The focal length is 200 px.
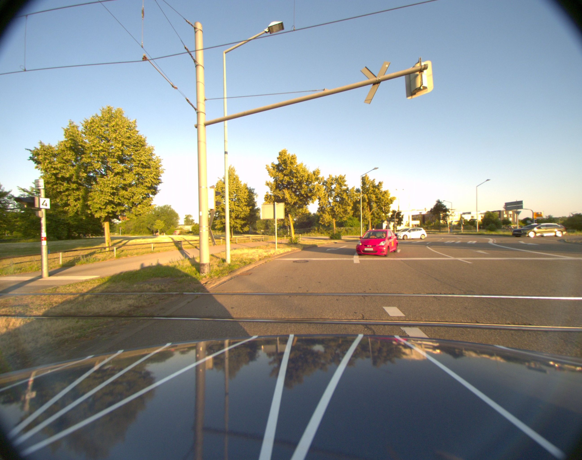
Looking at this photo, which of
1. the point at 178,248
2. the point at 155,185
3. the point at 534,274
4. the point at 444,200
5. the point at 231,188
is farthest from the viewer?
the point at 444,200

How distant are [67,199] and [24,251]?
338 inches

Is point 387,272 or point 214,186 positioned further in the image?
point 214,186

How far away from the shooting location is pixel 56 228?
28869 millimetres

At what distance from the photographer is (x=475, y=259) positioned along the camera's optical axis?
30.9 feet

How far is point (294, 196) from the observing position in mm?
18896

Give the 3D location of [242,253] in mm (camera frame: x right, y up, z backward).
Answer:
(-3348, -1461, -13898)

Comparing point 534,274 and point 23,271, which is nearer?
point 534,274

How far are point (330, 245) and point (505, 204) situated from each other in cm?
2990

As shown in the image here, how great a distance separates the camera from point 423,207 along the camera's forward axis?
144 ft

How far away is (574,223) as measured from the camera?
43.6m

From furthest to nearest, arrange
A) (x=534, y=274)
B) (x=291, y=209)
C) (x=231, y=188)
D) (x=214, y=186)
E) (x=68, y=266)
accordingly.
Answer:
1. (x=214, y=186)
2. (x=231, y=188)
3. (x=291, y=209)
4. (x=68, y=266)
5. (x=534, y=274)

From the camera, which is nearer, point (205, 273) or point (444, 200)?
point (205, 273)

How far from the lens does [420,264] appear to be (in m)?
8.85

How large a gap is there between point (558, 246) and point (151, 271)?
78.3ft

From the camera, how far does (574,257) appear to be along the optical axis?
30.1 ft

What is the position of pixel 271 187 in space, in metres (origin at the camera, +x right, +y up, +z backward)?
(-1.96, 4.27, -19.53)

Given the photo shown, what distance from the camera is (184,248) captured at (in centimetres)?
1676

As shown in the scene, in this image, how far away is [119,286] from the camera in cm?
663

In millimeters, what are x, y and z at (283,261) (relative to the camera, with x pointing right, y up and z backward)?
(-475, -1566, -10959)

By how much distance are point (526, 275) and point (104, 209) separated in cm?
2004

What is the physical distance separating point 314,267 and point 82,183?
15.1 meters

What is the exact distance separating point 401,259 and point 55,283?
14.2 m
